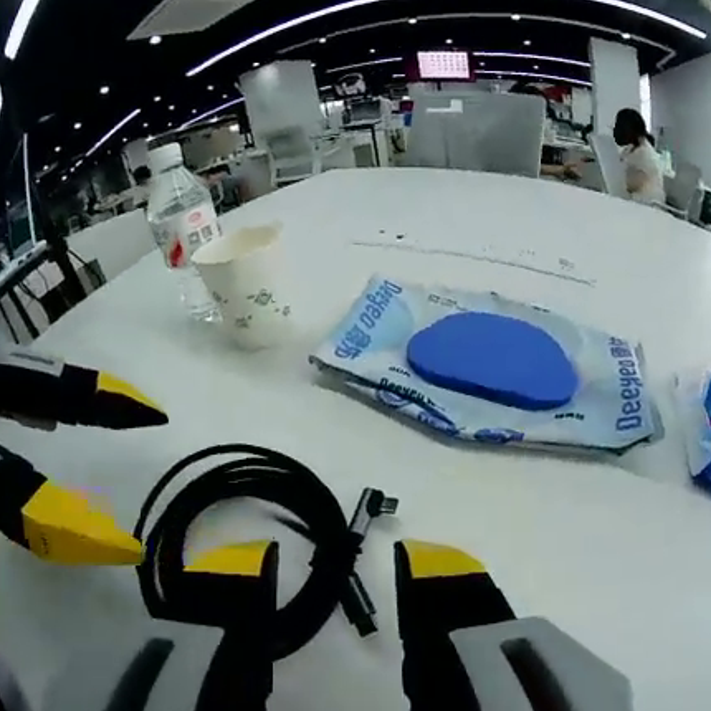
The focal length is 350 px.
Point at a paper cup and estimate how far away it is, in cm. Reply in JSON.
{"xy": [238, 265], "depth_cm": 23.3}
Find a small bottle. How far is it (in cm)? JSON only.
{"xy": [184, 219], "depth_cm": 25.9}
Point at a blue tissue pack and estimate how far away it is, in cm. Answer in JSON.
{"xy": [609, 414], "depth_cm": 16.3}
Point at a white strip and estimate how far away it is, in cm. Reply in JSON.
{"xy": [91, 147], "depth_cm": 341.9}
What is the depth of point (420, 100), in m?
0.82
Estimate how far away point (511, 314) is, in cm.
24.2
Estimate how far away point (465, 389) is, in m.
0.20
